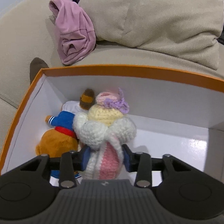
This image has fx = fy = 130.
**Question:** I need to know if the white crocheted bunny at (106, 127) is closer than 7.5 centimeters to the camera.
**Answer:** no

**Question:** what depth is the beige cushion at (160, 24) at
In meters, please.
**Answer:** Estimated at 0.22 meters.

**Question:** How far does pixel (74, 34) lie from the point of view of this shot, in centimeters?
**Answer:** Around 27 centimeters.

